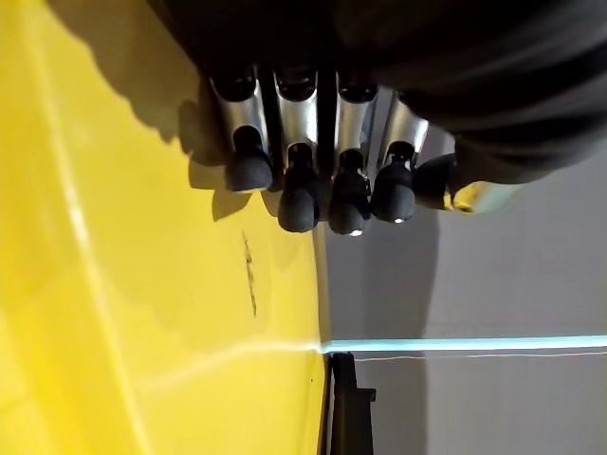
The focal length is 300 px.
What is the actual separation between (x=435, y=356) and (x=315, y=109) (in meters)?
0.751

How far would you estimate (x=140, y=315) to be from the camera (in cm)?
6.2

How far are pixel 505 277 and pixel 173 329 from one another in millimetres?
748

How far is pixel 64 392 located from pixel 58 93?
0.157 ft

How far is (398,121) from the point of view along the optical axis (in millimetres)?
86

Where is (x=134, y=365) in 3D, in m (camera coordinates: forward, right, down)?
(0.060, -0.035, 0.024)

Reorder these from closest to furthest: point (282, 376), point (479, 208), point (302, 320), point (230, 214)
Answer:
point (479, 208), point (230, 214), point (282, 376), point (302, 320)

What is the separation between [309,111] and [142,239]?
54 mm

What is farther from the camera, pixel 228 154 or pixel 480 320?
pixel 480 320

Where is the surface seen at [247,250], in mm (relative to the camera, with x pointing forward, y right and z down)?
(121, -26, 3)

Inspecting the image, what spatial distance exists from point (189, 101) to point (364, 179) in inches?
2.20

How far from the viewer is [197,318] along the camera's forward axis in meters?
0.083

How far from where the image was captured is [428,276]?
0.667 metres

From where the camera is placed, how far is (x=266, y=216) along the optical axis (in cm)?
14.8

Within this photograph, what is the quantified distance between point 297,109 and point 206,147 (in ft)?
0.093

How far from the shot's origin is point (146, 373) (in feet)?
0.208

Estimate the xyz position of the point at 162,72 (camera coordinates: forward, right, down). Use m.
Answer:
(0.066, -0.033, -0.038)

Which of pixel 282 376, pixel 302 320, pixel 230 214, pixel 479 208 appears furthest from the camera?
pixel 302 320

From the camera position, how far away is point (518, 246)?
641 millimetres

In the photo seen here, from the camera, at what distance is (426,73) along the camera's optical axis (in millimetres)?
53

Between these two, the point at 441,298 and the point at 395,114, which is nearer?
the point at 395,114

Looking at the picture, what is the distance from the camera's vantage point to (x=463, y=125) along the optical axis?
0.190ft

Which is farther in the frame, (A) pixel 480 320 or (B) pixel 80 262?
(A) pixel 480 320
